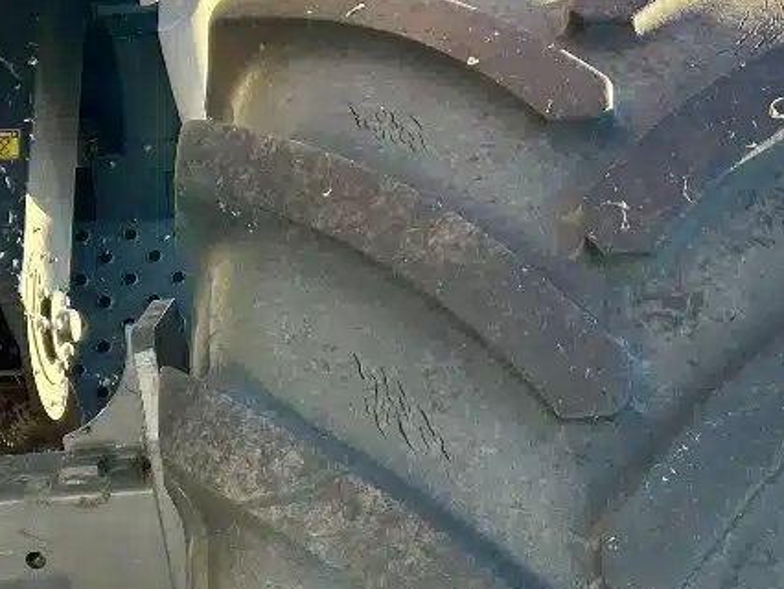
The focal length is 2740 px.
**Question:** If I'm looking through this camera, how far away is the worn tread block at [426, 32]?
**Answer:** 2.51 m

